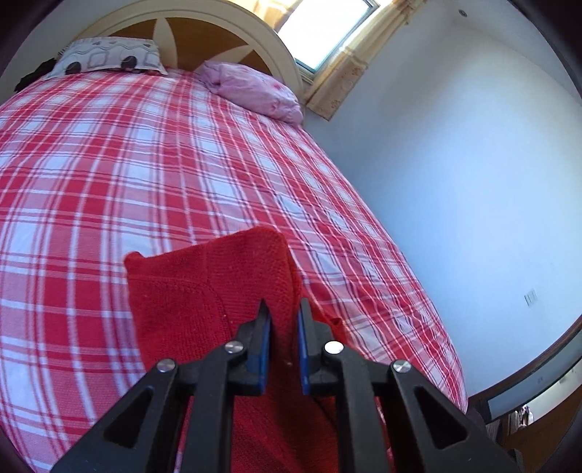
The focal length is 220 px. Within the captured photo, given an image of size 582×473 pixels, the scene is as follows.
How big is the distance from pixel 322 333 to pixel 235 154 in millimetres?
513

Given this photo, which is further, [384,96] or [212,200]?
[384,96]

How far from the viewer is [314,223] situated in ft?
1.62

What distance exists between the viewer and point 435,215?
127.9 cm

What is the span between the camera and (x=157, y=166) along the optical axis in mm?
328

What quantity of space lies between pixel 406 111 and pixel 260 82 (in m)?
1.32

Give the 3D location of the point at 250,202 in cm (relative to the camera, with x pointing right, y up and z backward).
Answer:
(-6.4, 8.7, -41.3)

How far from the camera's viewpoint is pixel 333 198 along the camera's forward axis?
67.9 cm

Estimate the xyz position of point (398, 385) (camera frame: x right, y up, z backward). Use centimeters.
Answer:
(3.7, -4.4, -5.5)

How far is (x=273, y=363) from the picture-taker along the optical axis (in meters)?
0.10

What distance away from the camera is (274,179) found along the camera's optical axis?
0.54 meters

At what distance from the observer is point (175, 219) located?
284mm

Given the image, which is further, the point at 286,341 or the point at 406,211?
the point at 406,211

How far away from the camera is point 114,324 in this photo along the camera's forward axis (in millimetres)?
156

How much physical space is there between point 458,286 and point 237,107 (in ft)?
5.30

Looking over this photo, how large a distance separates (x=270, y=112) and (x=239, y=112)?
0.877ft
